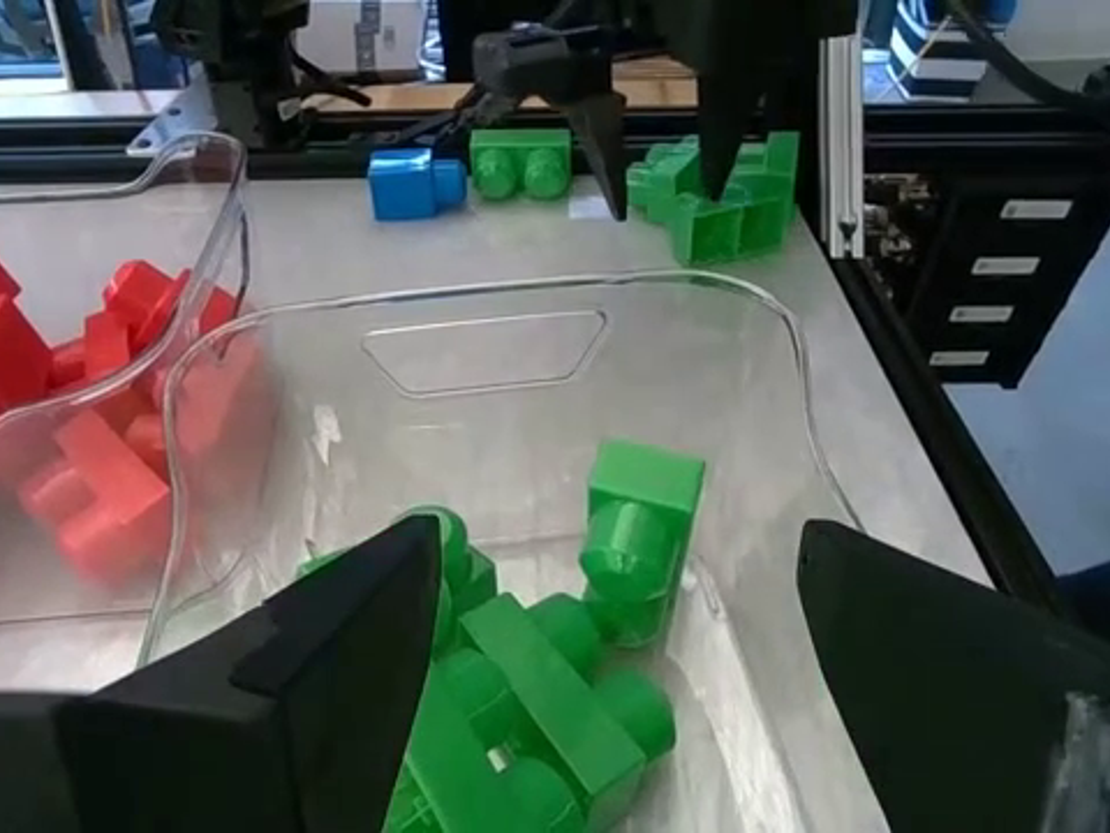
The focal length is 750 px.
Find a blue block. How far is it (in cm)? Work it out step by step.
Location: (417, 183)
Endpoints: (371, 186), (463, 180)
Span in pixels = √((463 − 371)² + (186 − 180)²) = 92 px
Actual span ≈ 5.7 cm
Depth = focal length × actual span ÷ span in pixels = 750 × 5.7 ÷ 92 = 46.5 cm
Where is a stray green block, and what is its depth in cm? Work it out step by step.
Location: (519, 158)
Endpoints: (472, 164), (570, 164)
Span in pixels = 570 − 472 = 98 px
Actual span ≈ 6.1 cm
Depth = focal length × actual span ÷ span in pixels = 750 × 6.1 ÷ 98 = 46.7 cm
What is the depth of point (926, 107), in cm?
50.6
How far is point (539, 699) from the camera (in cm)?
19.6
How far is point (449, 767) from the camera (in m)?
0.180
